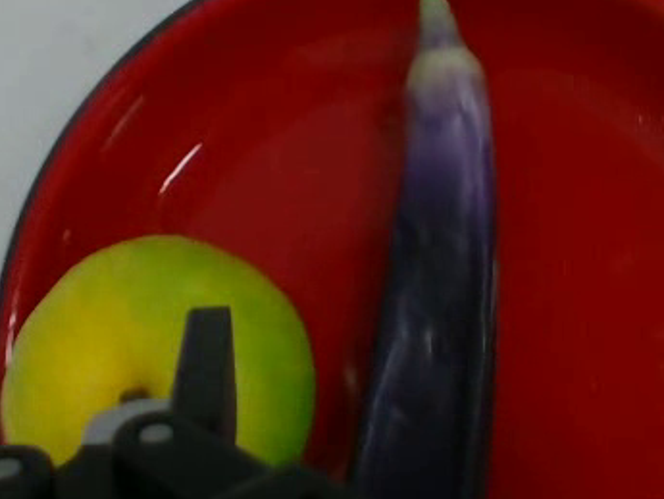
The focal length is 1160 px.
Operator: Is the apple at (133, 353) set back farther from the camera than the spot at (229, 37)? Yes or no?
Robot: no
